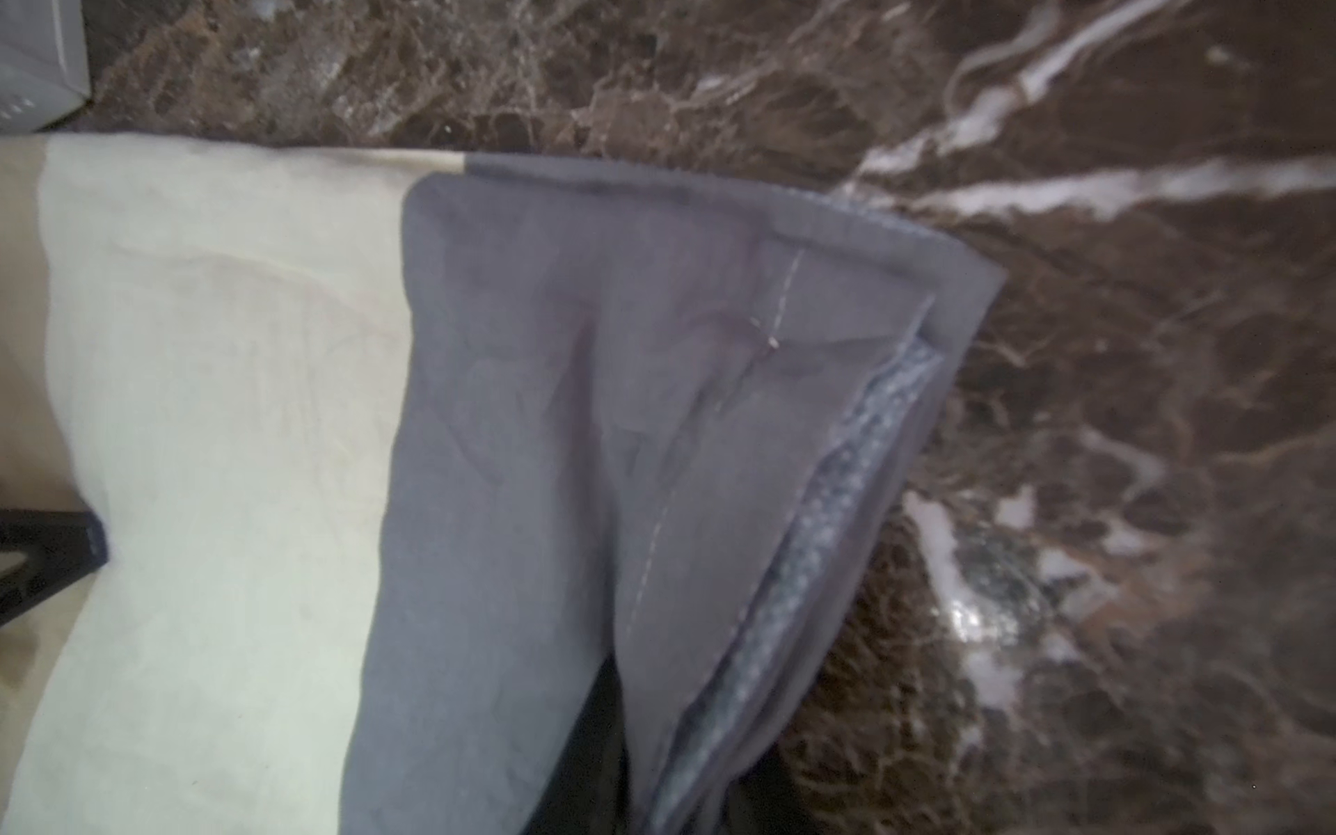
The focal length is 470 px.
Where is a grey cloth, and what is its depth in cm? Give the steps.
Position in the image: (689, 349)
Edges: (390, 489), (872, 540)
Apparent size = √((872 - 390)² + (540 - 489)²) = 485 px
Actual size ≈ 9.8 cm
Distance = focal length · actual size / apparent size = 470 · 9.8 / 485 = 9.5 cm
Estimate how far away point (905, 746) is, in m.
0.089
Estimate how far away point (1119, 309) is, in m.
0.077
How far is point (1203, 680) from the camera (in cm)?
7.6
